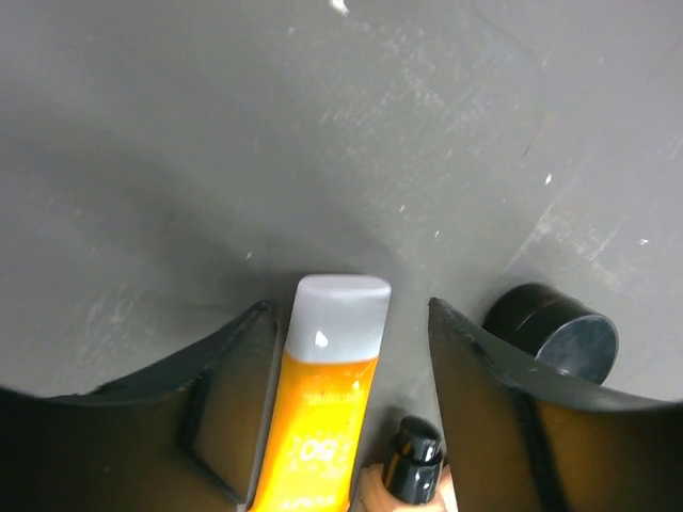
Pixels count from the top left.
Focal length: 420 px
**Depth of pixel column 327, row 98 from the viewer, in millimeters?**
It's 135 mm away.

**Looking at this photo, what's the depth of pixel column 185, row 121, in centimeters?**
Depth: 12.4 cm.

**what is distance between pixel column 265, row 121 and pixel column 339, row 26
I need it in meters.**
~0.037 m

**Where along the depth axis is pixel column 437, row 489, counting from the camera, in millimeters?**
178 mm.

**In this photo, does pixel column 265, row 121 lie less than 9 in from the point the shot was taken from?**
Yep

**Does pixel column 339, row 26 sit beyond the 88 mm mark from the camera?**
Yep

